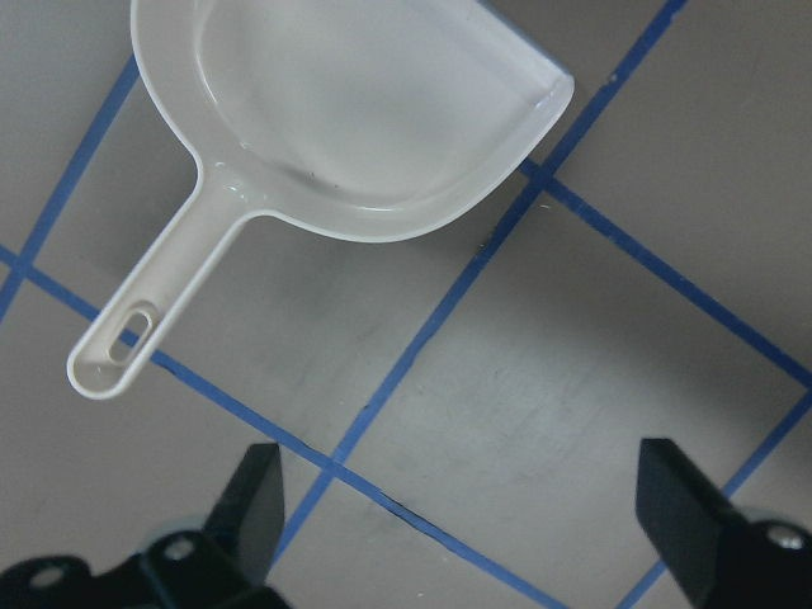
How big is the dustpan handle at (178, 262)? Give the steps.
Real span ~ 12.7 cm
Opposite edges: (81, 393), (235, 187)
Span in pixels = sqrt((235 - 81)**2 + (393 - 187)**2) = 257 px
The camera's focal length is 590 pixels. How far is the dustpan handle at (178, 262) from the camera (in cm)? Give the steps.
Depth = focal length * real span / span in pixels = 590 * 12.7 / 257 = 29.2 cm
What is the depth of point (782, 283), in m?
0.38
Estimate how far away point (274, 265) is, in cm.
38.4
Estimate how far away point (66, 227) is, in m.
0.38
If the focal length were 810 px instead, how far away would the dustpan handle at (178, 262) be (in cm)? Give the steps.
Depth = focal length * real span / span in pixels = 810 * 12.7 / 257 = 40.0 cm
